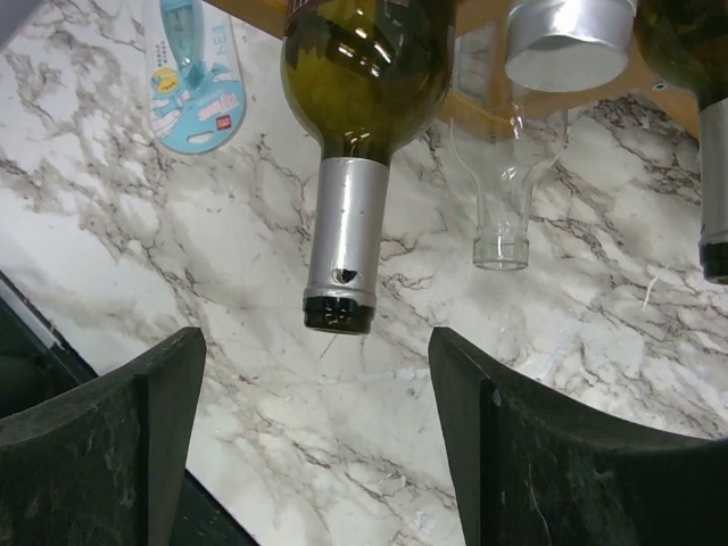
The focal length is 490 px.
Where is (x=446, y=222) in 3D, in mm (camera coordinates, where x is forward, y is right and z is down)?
(357, 58, -36)

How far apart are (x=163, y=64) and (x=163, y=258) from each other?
164 millimetres

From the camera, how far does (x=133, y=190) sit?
38.2cm

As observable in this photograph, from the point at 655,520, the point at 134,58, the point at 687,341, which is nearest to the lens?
the point at 655,520

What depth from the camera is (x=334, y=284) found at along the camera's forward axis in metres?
0.19

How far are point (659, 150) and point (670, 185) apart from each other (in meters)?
0.03

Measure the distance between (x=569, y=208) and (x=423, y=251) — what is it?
0.10 metres

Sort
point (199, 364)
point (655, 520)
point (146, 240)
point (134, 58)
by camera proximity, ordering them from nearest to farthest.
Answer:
point (655, 520) → point (199, 364) → point (146, 240) → point (134, 58)

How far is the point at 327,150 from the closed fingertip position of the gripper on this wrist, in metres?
0.09

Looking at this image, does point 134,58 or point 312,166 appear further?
point 134,58

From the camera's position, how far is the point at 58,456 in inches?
2.68

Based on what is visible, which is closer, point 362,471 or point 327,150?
point 327,150

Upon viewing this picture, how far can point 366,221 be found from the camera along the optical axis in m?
0.19

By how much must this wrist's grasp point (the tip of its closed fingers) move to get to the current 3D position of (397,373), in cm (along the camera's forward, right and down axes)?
(19.3, 3.6, 5.0)

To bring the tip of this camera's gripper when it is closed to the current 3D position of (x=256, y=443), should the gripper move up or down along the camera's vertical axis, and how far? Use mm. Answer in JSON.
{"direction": "down", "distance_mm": 100}

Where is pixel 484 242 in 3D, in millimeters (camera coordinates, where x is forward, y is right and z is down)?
(327, 78, -20)

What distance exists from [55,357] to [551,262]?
1.226 feet

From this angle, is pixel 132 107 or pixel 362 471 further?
pixel 132 107

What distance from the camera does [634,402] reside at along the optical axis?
32.6 centimetres

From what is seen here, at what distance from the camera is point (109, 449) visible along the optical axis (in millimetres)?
83

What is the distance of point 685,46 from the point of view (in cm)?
20.5

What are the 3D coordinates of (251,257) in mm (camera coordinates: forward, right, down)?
(365, -84, -11)

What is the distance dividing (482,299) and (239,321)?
174mm

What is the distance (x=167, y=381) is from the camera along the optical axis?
113 mm

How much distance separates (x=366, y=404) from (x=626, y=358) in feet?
0.57

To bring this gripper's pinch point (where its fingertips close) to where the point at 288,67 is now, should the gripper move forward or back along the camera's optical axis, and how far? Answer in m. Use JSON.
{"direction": "forward", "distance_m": 0.062}

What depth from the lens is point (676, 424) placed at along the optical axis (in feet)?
1.06
